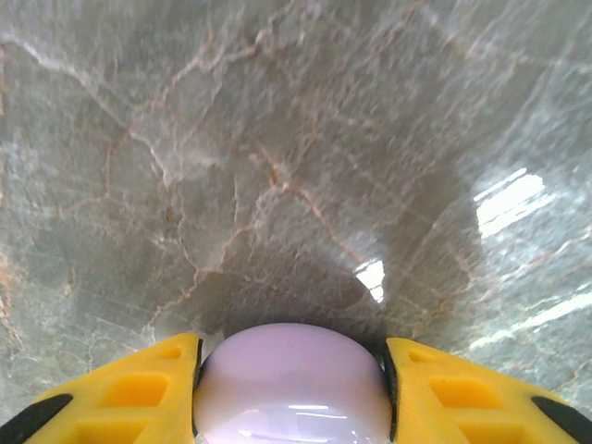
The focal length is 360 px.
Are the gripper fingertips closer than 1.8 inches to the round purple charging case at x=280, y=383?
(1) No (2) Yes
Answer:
2
